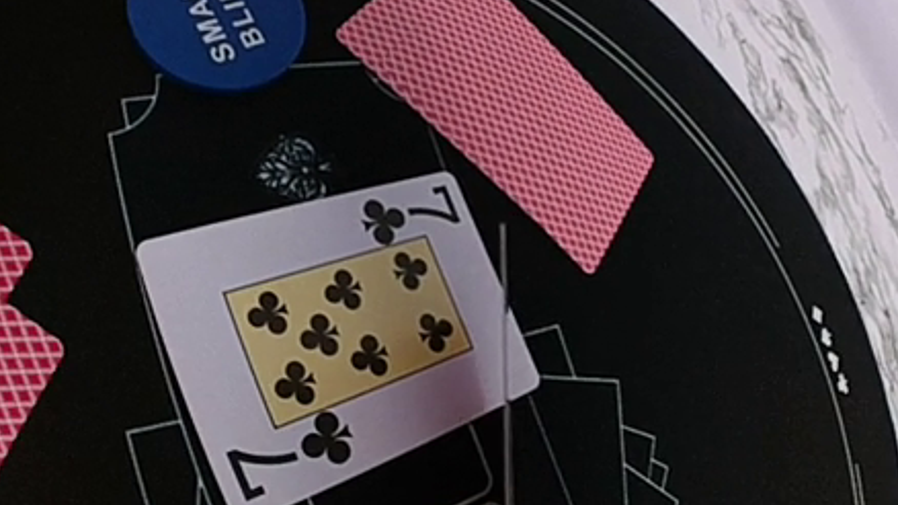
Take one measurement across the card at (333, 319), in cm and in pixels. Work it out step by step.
Actual size ≈ 6.2 cm
Edges: (289, 208), (389, 458)
Size in the image = √((389 − 289)² + (458 − 208)²) = 269 px
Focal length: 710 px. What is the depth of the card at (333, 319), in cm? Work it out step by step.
Distance from the camera = focal length × actual size / size in the image = 710 × 6.2 / 269 = 16.4 cm
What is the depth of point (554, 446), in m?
0.18
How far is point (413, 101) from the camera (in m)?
0.20
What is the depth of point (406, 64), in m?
0.20
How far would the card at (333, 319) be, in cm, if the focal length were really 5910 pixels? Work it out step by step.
Distance from the camera = focal length × actual size / size in the image = 5910 × 6.2 / 269 = 136.2 cm
